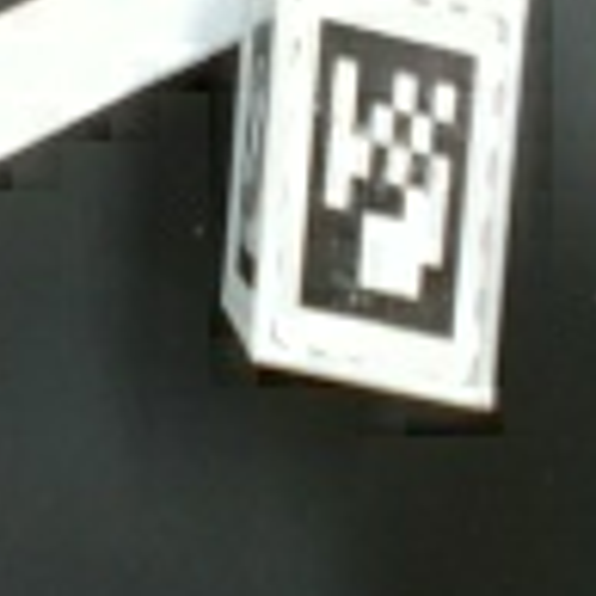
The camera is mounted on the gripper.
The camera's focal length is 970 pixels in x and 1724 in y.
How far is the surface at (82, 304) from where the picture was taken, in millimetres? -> 141 millimetres.
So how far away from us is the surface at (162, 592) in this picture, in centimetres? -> 14.6 centimetres.
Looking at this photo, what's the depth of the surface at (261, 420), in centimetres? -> 14.7 centimetres.
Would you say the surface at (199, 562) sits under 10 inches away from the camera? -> Yes.
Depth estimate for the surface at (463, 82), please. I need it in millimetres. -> 121 millimetres.
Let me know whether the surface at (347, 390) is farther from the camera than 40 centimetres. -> No.
